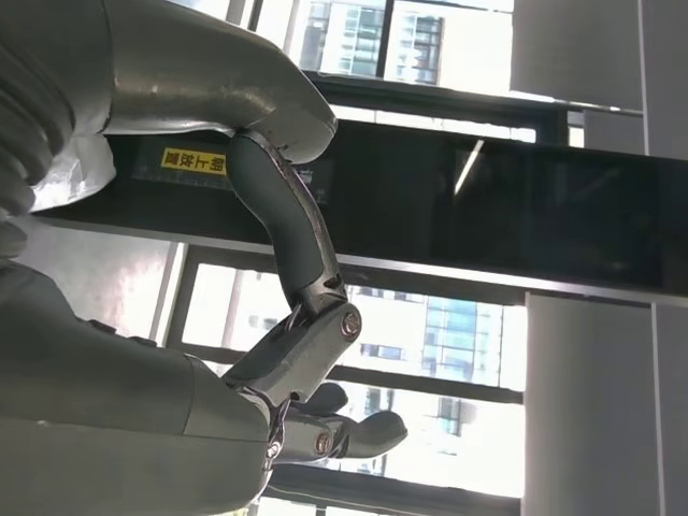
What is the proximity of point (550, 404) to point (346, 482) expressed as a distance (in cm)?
106.8

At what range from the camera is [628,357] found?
7.604ft

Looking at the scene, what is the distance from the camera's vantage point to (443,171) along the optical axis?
448mm

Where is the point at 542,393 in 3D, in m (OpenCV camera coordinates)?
(0.945, 0.649, 2.302)

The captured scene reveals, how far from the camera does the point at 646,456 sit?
7.272ft

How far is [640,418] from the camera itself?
7.392ft

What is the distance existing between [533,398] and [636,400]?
47.6 centimetres

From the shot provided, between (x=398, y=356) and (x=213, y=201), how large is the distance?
2.325 metres

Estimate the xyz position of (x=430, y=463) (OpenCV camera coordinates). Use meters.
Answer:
(0.450, 1.074, 2.510)

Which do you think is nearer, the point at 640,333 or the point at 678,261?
the point at 678,261

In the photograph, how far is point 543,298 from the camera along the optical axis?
2.407 metres

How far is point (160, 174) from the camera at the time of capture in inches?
17.65

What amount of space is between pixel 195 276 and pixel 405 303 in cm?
116.3

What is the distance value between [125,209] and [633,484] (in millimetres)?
2556

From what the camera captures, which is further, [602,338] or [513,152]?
[602,338]

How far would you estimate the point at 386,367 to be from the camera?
2.641 m

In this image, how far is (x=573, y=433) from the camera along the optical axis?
7.395ft

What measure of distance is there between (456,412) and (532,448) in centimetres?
43.3

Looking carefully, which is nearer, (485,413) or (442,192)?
(442,192)

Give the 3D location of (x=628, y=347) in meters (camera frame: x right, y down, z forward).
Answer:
(1.370, 0.433, 2.328)

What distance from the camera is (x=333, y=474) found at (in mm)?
2431
